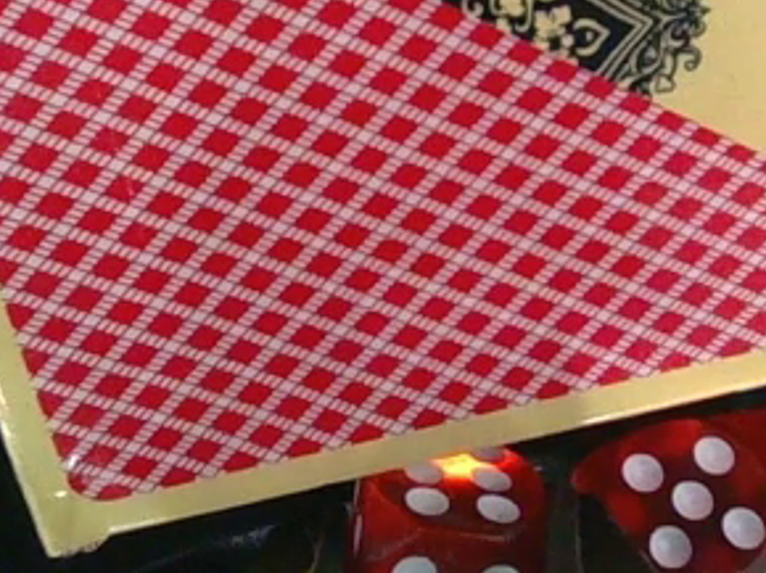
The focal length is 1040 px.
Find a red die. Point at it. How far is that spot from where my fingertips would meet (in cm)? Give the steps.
Where the fingertips would meet: at (446, 565), depth ~ 9.5 cm
Red die: at (452, 532), depth ~ 8.7 cm
Ahead = object depth - fingertip depth = 8.7 - 9.5 = -0.8 cm
Right of the fingertips ~ 0.0 cm
Down from the fingertips ~ -0.6 cm
Distance = sqrt(ahead**2 + right**2 + down**2) = sqrt((-0.8)**2 + 0.0**2 + (-0.6)**2) = 1.0 cm
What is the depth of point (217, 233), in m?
0.077
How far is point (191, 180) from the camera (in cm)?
7.5
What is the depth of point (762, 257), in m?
0.082
